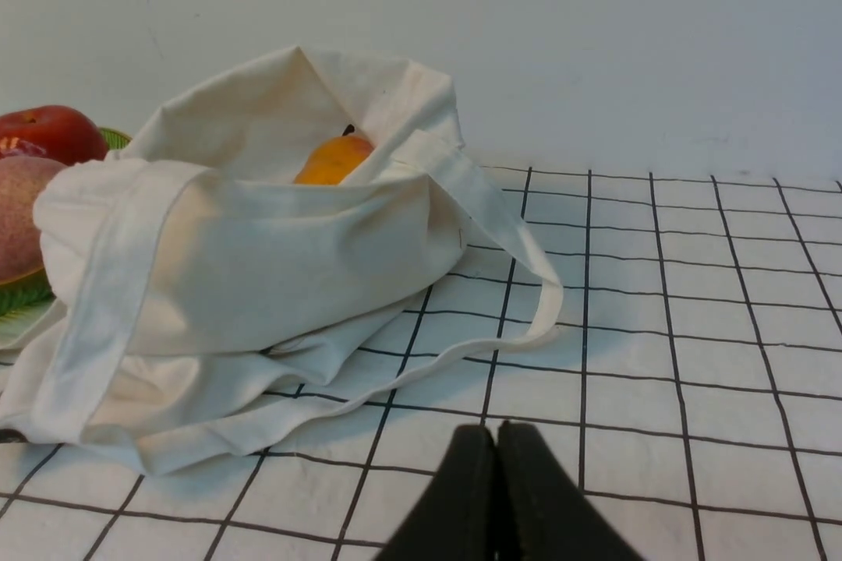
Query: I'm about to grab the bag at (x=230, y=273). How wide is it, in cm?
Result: 25.9 cm
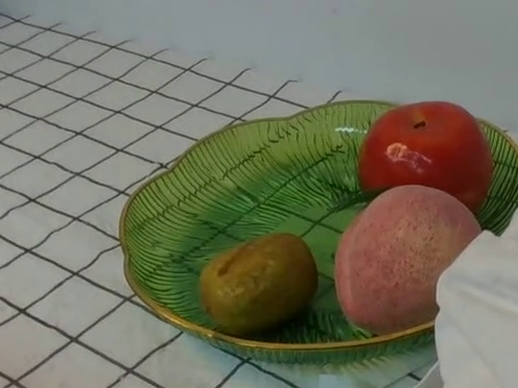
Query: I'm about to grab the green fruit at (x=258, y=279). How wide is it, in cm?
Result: 6.4 cm
